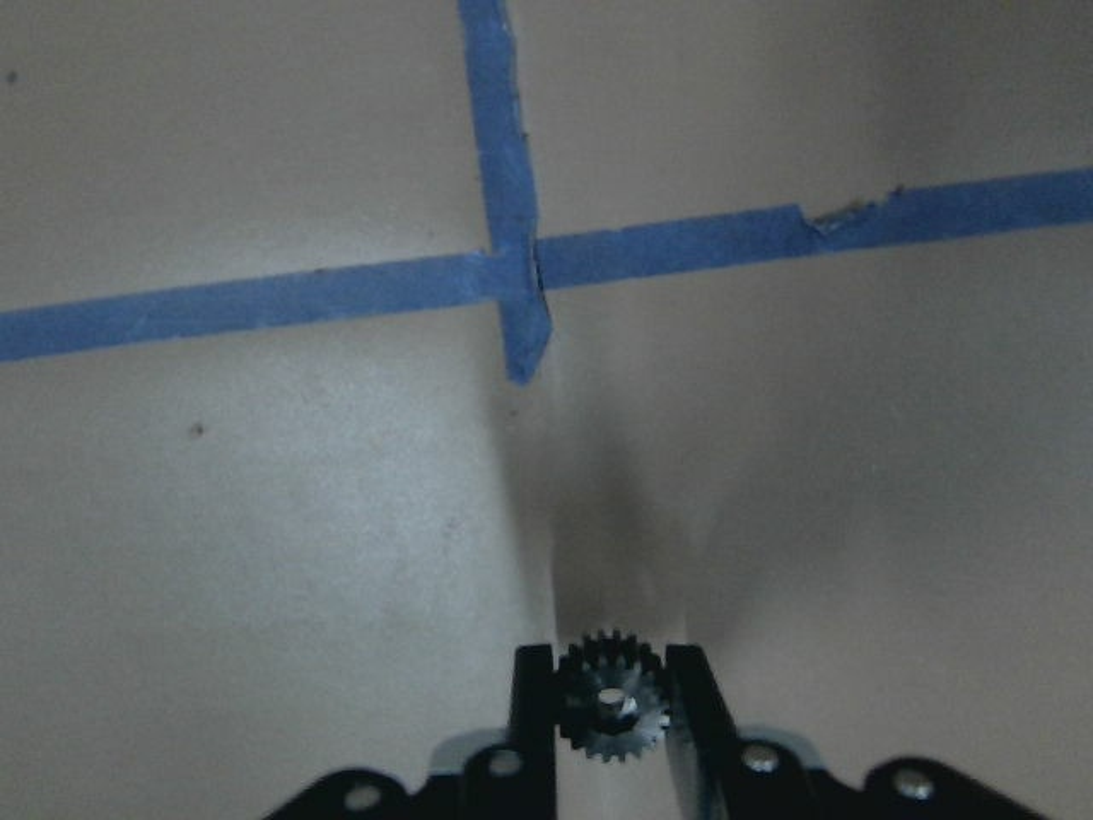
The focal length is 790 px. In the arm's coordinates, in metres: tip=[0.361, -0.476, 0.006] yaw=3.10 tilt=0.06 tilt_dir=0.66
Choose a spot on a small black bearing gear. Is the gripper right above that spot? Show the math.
Small black bearing gear: at (612, 699)
Spot straight below the gripper: (608, 696)
Error right in the image ≈ 0.000 m
Error up in the image ≈ 0.009 m
Image right, in the arm's axes = (cos(yaw), sin(yaw)) = (cos(3.10), sin(3.10)) = (-0.999, 0.042)
Image up, in the arm's axes = (-sin(yaw), cos(yaw)) = (-0.042, -0.999)
Move = error right × image right + error up × image up = 0.000 × (-0.999, 0.042) + 0.009 × (-0.042, -0.999) = (0.000, -0.009) m
New position = tip + move = (0.361, -0.476) + (0.000, -0.009) = (0.361, -0.485) m
Distance to move = √(0.000² + (-0.009)²) = 0.009 m
Lined up (within 0.02 m)? 0.009 < 0.02, so yes
